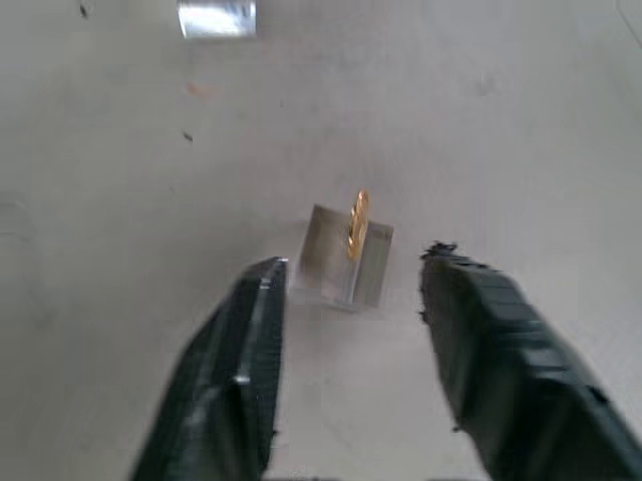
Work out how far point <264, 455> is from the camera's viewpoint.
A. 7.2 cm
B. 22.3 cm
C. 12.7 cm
A.
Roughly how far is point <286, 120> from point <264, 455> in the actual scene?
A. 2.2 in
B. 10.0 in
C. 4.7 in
C.
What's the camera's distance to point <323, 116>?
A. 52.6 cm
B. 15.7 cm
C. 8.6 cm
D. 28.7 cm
B.
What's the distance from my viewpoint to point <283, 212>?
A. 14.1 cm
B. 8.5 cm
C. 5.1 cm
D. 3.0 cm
A.
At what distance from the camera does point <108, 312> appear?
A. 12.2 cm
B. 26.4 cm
A.
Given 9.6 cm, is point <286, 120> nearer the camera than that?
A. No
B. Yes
A.
